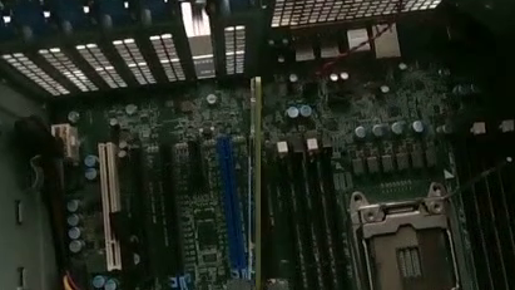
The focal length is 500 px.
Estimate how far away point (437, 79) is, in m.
0.36
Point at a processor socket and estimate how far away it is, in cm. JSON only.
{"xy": [404, 252], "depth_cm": 33.5}
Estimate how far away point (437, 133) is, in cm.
35.1
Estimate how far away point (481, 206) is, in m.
0.34
